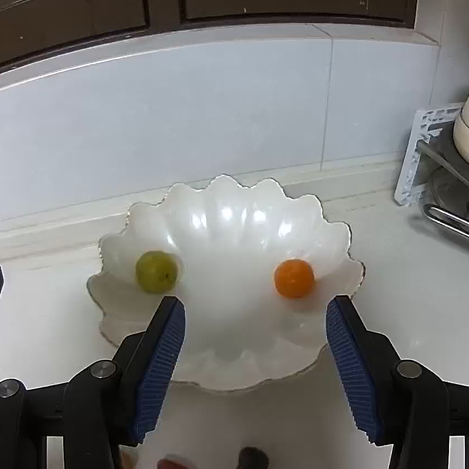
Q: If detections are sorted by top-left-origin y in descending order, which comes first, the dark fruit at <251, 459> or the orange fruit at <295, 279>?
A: The dark fruit.
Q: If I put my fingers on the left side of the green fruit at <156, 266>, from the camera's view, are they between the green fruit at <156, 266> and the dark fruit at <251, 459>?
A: No.
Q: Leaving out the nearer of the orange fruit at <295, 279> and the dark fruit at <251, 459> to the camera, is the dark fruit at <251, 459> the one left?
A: No.
